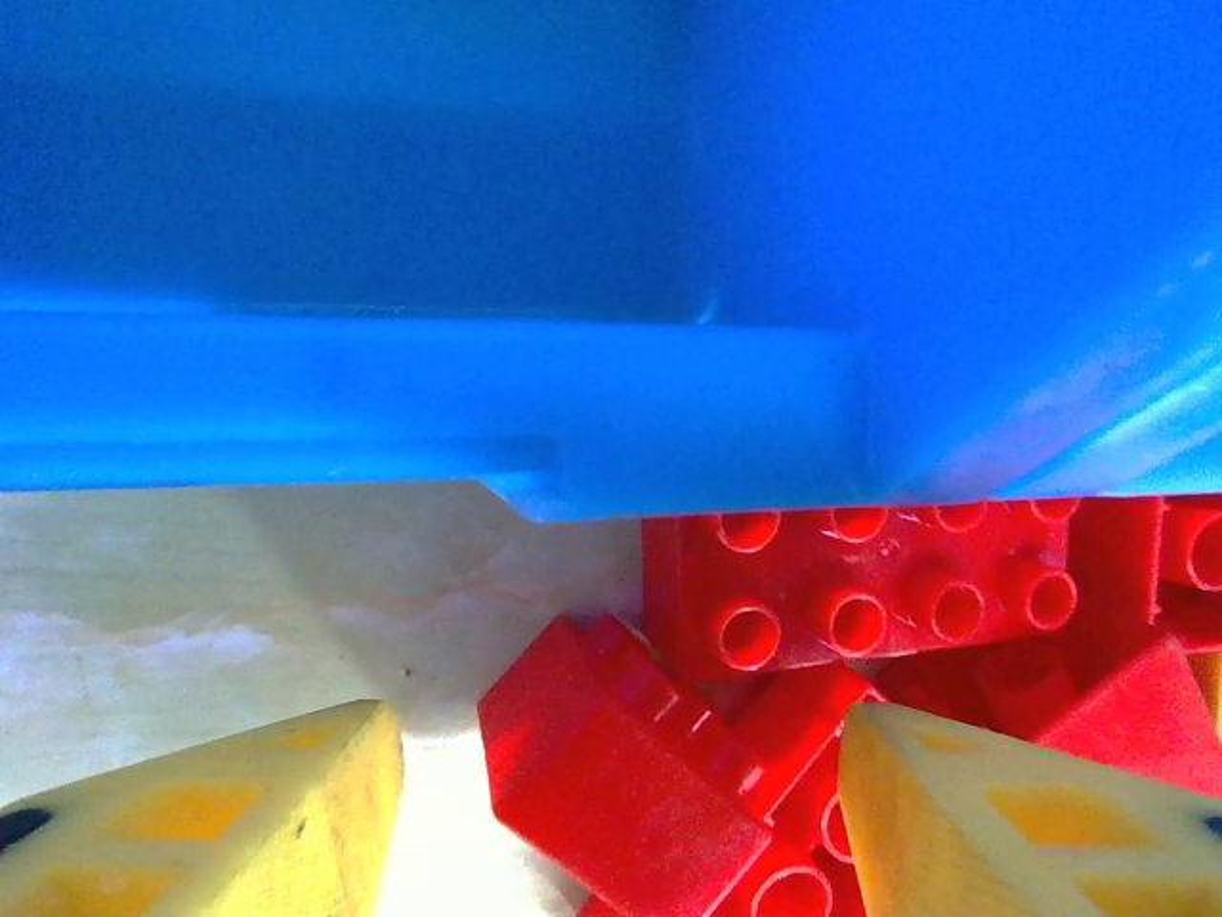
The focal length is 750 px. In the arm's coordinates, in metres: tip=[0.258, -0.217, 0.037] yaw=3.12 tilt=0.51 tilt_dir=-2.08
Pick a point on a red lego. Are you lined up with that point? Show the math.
Red lego: pixel (753, 591)
Going straight down, the gripper lands at: (619, 692)
Offset right in the image ~ 0.020 m
Offset up in the image ~ 0.011 m
Image right, in the arm's axes = (cos(yaw), sin(yaw)) = (cos(3.12), sin(3.12)) = (-1.000, 0.022)
Image up, in the arm's axes = (-sin(yaw), cos(yaw)) = (-0.022, -1.000)
Move = offset right * image right + offset up * image up = 0.020 * (-1.000, 0.022) + 0.011 * (-0.022, -1.000) = (-0.020, -0.011) m
New position = tip + move = (0.258, -0.217) + (-0.020, -0.011) = (0.238, -0.228) m
Distance to move = sqrt((-0.020)**2 + (-0.011)**2) = 0.023 m
Lined up (within 0.02 m)? 0.023 >= 0.02, so no
